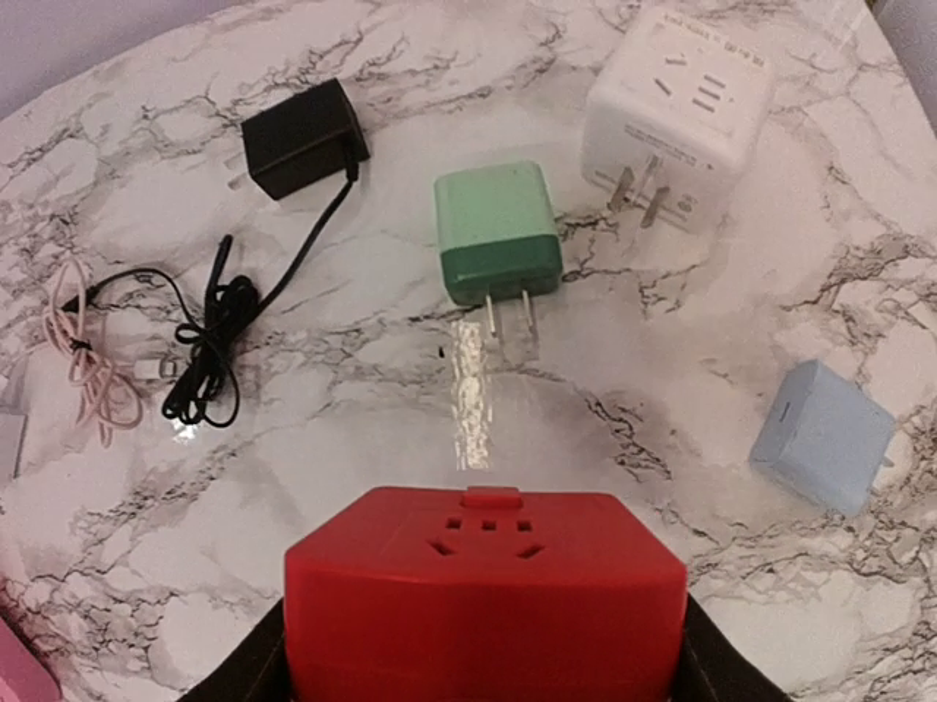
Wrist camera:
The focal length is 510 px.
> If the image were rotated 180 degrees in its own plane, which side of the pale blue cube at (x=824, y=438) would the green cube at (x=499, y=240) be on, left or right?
Right
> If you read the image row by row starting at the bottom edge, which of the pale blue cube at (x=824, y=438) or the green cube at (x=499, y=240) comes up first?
The pale blue cube
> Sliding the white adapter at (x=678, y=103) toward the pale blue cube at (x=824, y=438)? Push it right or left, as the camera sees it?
Right
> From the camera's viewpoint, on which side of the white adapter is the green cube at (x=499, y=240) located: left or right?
Left
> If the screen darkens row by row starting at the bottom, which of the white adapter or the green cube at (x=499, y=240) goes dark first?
The green cube
